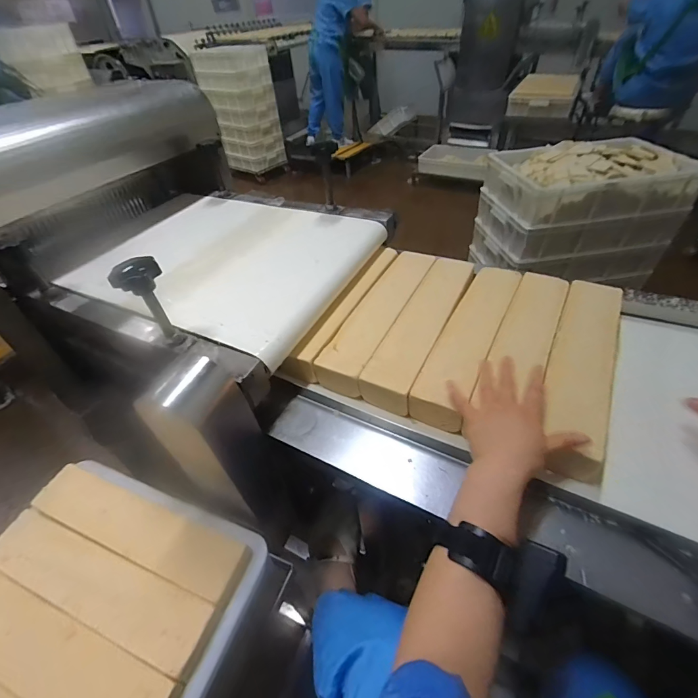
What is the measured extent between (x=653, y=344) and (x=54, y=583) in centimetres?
98.7

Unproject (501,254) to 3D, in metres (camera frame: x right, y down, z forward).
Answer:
(0.550, -0.343, 1.323)

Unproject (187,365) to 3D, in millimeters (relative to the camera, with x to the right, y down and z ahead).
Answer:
(-195, 18, 445)

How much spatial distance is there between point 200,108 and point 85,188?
332 mm

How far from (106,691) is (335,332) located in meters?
0.51

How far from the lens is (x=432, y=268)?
2.306ft

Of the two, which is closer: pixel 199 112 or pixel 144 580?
pixel 144 580

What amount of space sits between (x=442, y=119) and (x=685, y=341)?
7.743 feet

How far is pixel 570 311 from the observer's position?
0.56m

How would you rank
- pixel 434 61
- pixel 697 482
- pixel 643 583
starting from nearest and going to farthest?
pixel 643 583, pixel 697 482, pixel 434 61

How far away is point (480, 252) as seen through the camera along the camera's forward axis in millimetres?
1437

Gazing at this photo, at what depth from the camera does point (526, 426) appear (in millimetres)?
401

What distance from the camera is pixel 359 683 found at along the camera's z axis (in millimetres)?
358

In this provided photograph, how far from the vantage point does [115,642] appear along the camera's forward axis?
1.467 feet

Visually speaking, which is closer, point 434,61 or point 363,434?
point 363,434

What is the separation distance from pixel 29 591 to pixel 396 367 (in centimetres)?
56.9

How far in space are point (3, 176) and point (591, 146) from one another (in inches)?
55.81

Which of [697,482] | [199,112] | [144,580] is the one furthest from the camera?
[199,112]

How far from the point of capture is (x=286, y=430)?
0.53m

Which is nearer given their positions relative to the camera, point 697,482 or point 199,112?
point 697,482

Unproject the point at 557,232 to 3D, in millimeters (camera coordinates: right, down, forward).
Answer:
(652, -367, 1152)

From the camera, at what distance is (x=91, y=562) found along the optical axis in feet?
1.67

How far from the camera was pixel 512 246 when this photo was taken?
125.2 cm
